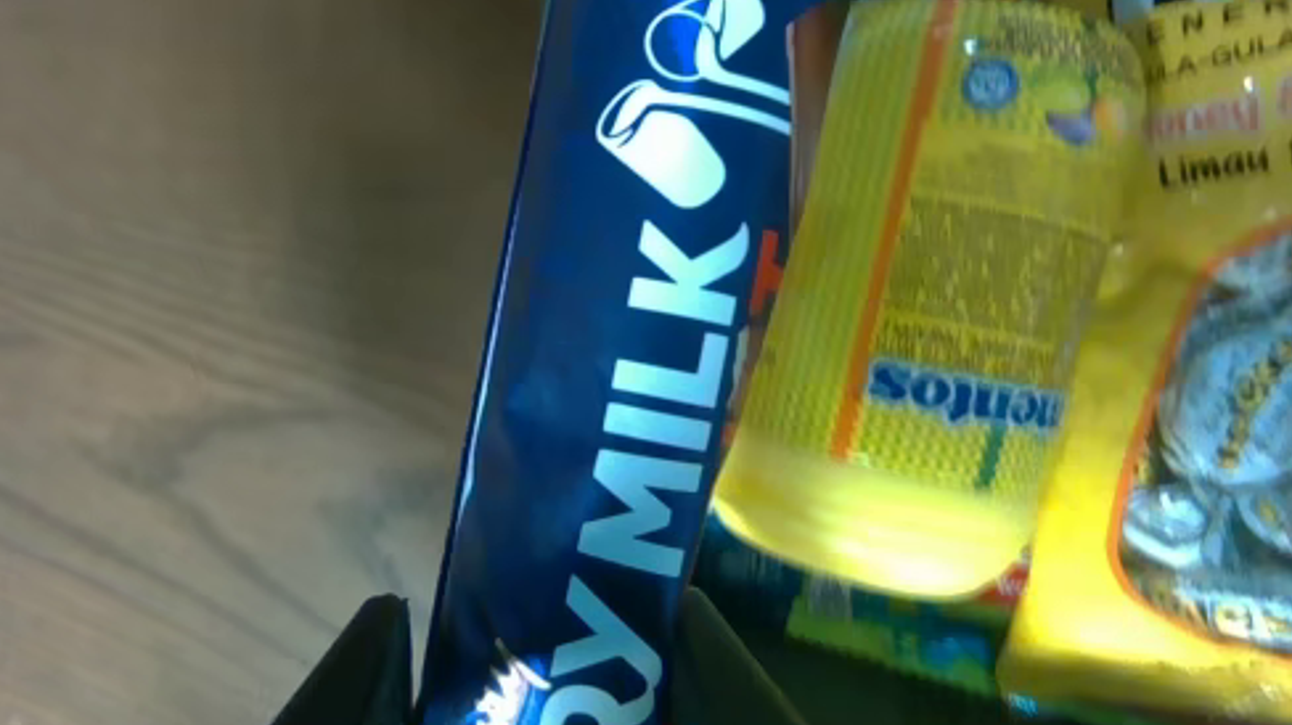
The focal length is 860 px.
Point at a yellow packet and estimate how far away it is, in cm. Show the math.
Position in the image: (1198, 607)
Opposite edges: (1188, 3), (1188, 710)
Span in the image = 710 - 3 = 707 px
True span ≈ 11.8 cm
Depth = focal length * true span / span in the image = 860 * 11.8 / 707 = 14.4 cm
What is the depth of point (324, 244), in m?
0.28
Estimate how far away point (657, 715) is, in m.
0.08
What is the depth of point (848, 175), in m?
0.14
